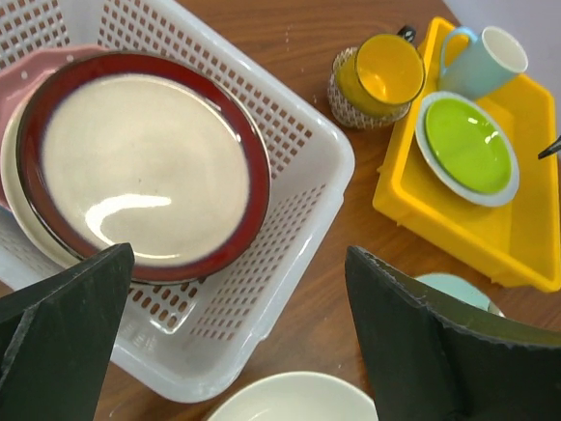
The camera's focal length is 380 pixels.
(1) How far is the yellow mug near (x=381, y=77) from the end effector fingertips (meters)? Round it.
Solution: 0.40
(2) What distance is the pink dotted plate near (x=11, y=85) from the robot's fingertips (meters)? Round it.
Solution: 0.29
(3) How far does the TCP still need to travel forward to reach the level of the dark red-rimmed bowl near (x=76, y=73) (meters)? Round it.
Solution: 0.19
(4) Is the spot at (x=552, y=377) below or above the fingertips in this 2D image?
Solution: below
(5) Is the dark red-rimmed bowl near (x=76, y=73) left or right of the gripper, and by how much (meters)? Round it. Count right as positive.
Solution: -0.13
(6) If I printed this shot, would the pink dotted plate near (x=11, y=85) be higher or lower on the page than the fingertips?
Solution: higher
